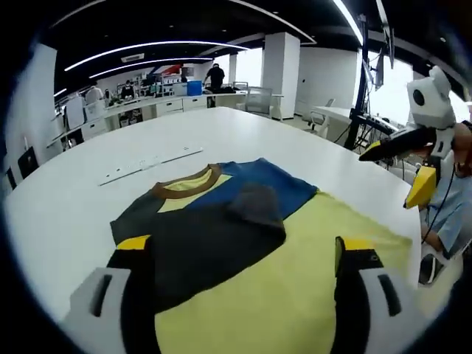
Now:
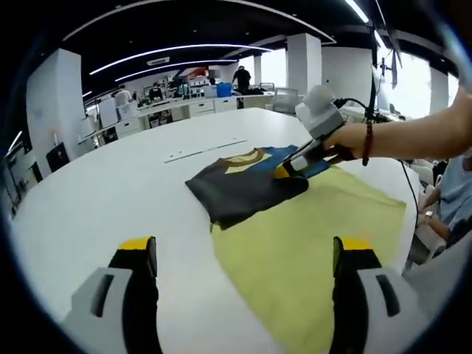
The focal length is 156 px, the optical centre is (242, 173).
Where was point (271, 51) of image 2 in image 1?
[247, 50]
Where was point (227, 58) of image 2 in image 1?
[203, 56]
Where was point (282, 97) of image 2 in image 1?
[254, 96]
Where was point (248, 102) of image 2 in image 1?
[220, 101]
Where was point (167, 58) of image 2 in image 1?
[142, 55]
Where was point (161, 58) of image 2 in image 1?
[136, 55]
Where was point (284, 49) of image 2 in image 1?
[261, 48]
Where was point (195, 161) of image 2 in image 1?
[130, 186]
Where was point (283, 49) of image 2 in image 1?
[260, 48]
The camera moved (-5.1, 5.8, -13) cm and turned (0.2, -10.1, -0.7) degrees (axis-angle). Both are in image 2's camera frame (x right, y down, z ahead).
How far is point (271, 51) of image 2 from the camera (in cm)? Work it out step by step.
Match in image 1: (247, 50)
Lens distortion: too large to triangulate
Depth by eye ≈ 475.8 cm
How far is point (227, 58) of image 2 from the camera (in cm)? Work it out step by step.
Match in image 1: (203, 56)
Lens distortion: too large to triangulate
Depth by eye ≈ 574.7 cm
